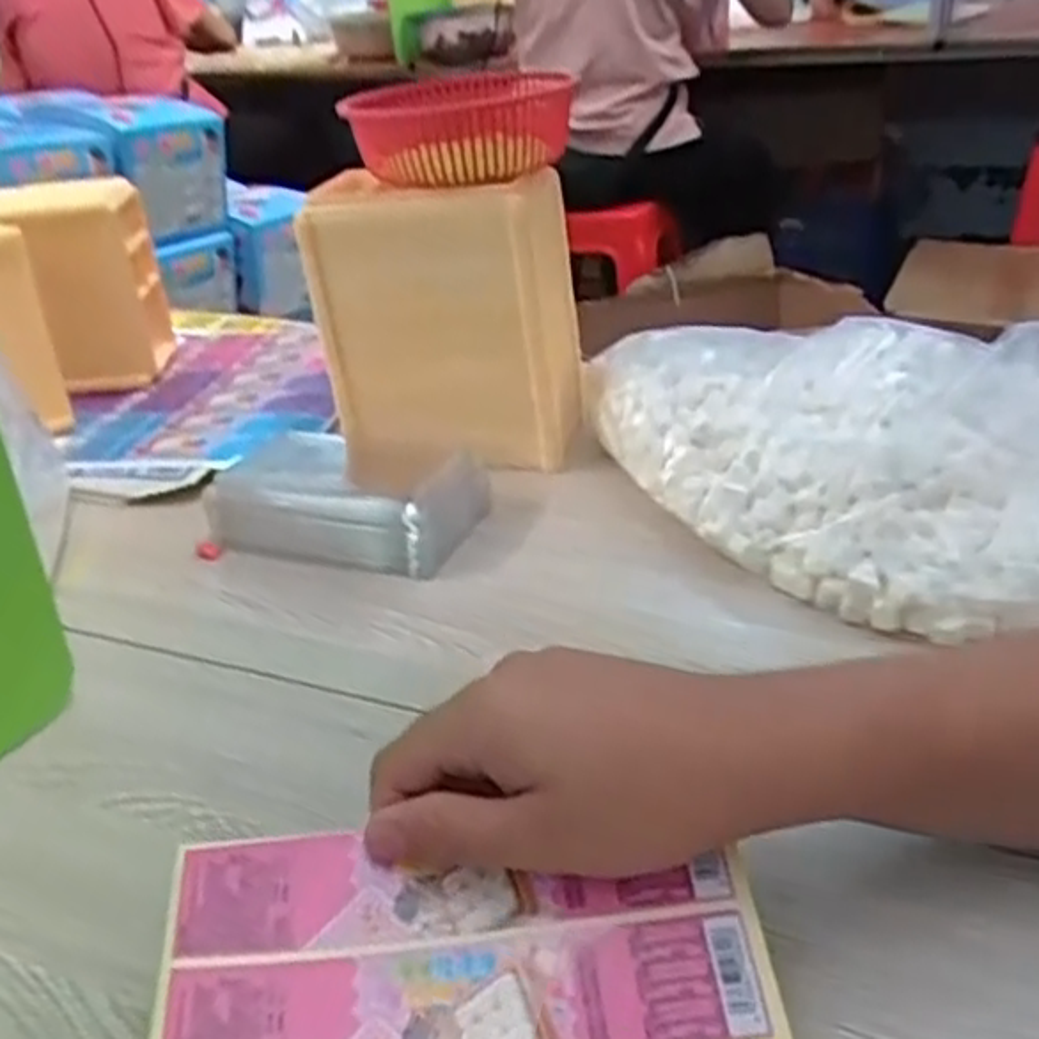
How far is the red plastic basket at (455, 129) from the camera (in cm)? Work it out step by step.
Edge pixels: (337, 113), (573, 87)
Real span ~ 14.4 cm
Span in pixels = sqrt((573 - 337)**2 + (113 - 87)**2) = 237 px
Focal length ~ 1060 px
Depth = focal length * real span / span in pixels = 1060 * 14.4 / 237 = 64.4 cm
